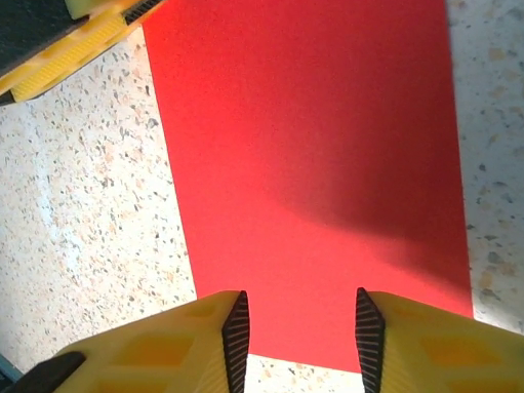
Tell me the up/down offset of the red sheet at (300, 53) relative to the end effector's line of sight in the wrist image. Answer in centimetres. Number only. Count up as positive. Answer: 5
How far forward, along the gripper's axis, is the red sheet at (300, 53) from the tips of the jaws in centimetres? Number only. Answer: 4
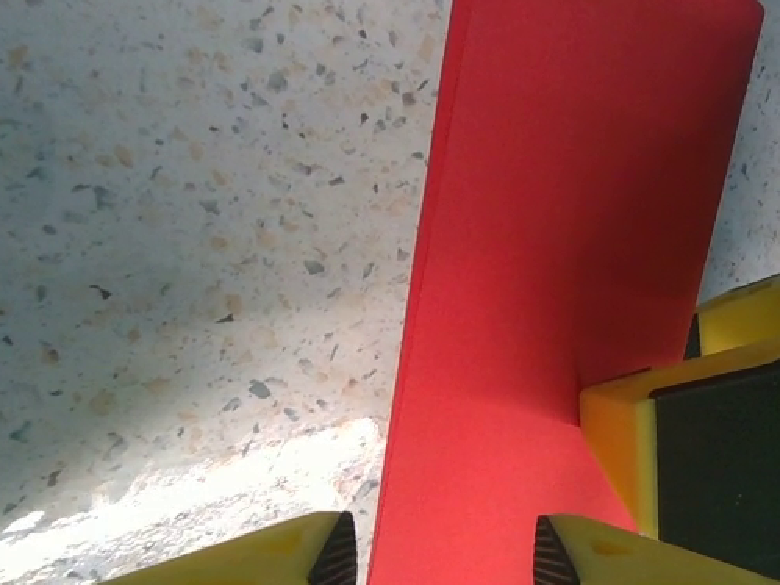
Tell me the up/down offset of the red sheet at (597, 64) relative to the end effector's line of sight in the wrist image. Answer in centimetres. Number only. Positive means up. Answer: 6
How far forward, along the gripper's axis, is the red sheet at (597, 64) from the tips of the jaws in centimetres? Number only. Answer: 9
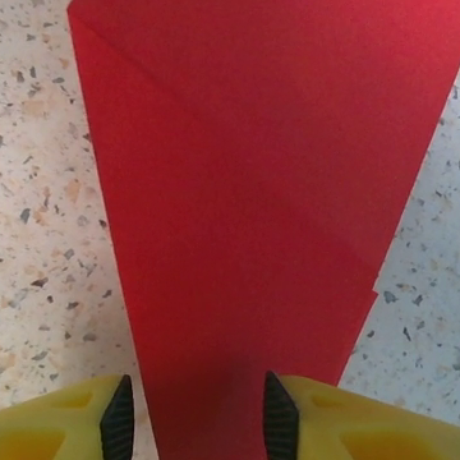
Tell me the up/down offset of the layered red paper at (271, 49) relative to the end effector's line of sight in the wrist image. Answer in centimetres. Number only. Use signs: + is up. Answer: 5
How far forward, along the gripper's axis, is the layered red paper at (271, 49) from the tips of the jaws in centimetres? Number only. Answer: 7
